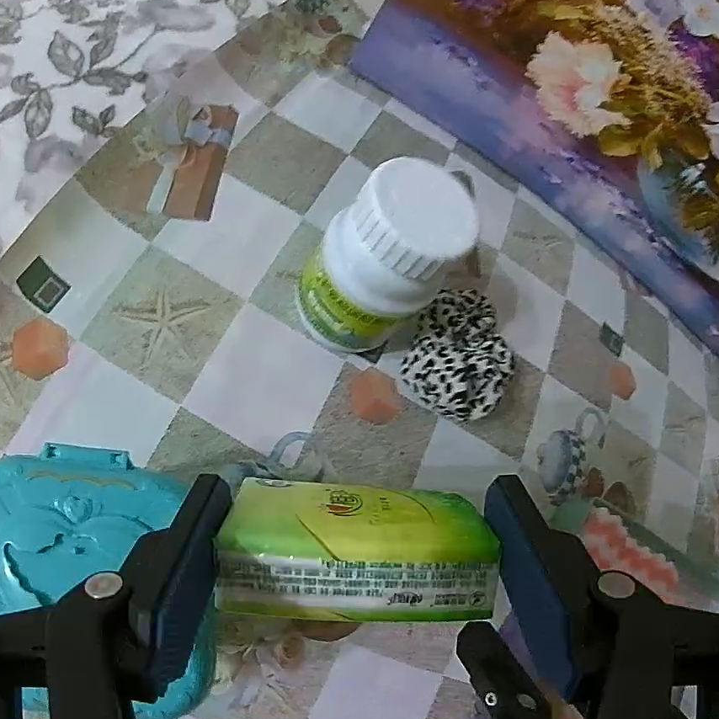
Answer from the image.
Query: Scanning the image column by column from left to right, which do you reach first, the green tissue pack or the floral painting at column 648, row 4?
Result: The green tissue pack
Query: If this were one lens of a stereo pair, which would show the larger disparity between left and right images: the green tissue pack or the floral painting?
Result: The green tissue pack
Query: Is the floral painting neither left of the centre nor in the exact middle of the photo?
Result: Yes
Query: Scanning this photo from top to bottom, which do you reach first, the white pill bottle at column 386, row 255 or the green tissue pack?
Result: The white pill bottle
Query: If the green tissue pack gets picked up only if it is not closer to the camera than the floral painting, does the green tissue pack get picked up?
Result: No
